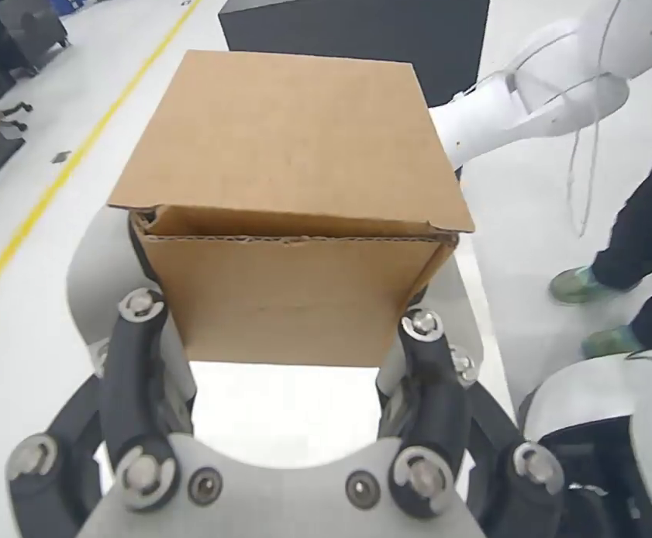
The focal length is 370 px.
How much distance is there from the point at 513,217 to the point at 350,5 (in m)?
1.036

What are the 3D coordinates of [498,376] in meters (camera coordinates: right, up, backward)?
(0.235, -0.146, -0.548)

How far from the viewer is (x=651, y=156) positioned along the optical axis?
1621 mm

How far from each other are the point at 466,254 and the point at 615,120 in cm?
171.8

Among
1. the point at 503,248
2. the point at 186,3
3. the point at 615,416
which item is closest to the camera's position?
the point at 615,416

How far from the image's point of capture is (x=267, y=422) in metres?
0.550

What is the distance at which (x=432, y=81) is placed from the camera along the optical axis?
1.104 m

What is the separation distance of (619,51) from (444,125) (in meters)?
0.187

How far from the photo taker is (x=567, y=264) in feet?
4.579

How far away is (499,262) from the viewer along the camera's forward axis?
143.1 centimetres

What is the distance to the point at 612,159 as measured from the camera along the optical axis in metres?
1.640

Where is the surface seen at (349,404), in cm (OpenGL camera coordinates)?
(3.2, -19.1, -55.2)

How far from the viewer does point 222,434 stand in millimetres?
548

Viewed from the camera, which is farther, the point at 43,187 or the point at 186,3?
the point at 186,3

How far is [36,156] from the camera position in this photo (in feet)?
7.652

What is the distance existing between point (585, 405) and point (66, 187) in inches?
101.78

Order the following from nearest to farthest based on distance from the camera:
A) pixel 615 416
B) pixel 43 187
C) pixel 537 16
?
pixel 615 416, pixel 43 187, pixel 537 16

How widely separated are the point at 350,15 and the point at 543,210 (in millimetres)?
1089

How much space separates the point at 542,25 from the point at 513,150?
133.8 cm

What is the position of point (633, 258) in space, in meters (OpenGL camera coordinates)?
(0.854, 0.029, -1.084)

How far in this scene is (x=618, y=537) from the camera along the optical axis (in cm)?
75.4

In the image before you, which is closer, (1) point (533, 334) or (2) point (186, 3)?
(1) point (533, 334)

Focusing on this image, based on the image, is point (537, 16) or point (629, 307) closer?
point (629, 307)
